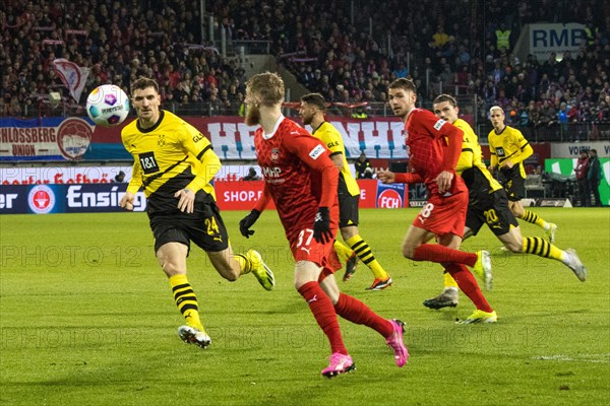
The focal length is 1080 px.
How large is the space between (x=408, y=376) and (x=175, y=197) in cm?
306

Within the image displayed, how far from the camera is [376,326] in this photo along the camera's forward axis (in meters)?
7.65

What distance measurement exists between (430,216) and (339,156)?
2.63m

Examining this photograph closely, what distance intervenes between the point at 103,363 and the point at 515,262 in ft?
33.8

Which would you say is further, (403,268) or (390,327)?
(403,268)

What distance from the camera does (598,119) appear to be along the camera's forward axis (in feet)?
137

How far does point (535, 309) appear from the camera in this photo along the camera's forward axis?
11.5 m

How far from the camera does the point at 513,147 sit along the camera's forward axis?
66.7ft

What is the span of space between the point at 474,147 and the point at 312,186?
16.1 feet

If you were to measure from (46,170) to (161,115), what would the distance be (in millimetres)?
26611

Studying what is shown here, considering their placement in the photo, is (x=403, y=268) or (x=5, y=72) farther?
(x=5, y=72)

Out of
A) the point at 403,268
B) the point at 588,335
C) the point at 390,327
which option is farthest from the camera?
the point at 403,268

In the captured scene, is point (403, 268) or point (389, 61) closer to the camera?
point (403, 268)

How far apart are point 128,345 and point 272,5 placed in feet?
128

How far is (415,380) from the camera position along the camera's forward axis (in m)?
7.50

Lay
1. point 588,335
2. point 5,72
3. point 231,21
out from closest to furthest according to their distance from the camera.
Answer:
point 588,335 → point 5,72 → point 231,21

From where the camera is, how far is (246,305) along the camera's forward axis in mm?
12211

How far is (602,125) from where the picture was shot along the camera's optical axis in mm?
40531

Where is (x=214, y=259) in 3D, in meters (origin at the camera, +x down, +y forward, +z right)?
(0.54, 10.36, -0.87)

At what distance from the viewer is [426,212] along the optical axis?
10578 millimetres

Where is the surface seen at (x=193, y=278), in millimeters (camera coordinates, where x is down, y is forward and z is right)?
(1086, 15453, -1596)

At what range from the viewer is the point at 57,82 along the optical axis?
37.2 metres

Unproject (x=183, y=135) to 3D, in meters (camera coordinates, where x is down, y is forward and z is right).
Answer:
(-0.62, 9.88, -1.11)
